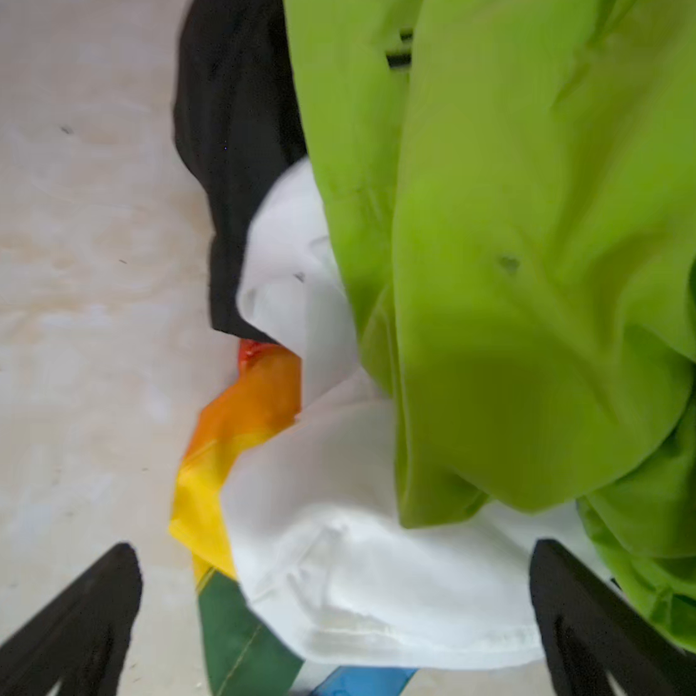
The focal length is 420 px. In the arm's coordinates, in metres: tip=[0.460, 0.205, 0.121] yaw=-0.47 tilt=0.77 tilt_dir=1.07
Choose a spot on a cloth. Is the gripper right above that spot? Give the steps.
Cloth: at (363, 591)
Where the gripper would land: (331, 547)
Offset right in the image ≈ 0.009 m
Offset up in the image ≈ -0.011 m
Image right, in the arm's axes = (cos(yaw), sin(yaw)) = (cos(-0.47), sin(-0.47)) = (0.892, -0.453)
Image up, in the arm's axes = (-sin(yaw), cos(yaw)) = (0.453, 0.892)
Move = offset right × image right + offset up × image up = 0.009 × (0.892, -0.453) + (-0.011) × (0.453, 0.892) = (0.003, -0.014) m
Goal = tip + move = (0.460, 0.205) + (0.003, -0.014) = (0.463, 0.191) m
Distance to move = √(0.003² + (-0.014)²) = 0.014 m
Lined up (within 0.02 m)? 0.014 < 0.02, so yes
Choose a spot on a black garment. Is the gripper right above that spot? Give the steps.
Black garment: at (238, 131)
Where the gripper would land: (331, 547)
Offset right in the image ≈ -0.035 m
Offset up in the image ≈ 0.136 m
Image right, in the arm's axes = (cos(yaw), sin(yaw)) = (cos(-0.47), sin(-0.47)) = (0.892, -0.453)
Image up, in the arm's axes = (-sin(yaw), cos(yaw)) = (0.453, 0.892)
Move = offset right × image right + offset up × image up = -0.035 × (0.892, -0.453) + 0.136 × (0.453, 0.892) = (0.030, 0.137) m
Goal = tip + move = (0.460, 0.205) + (0.030, 0.137) = (0.490, 0.342) m
Distance to move = √(0.030² + 0.137²) = 0.140 m
Lined up (within 0.02 m)? 0.140 ≥ 0.02, so no
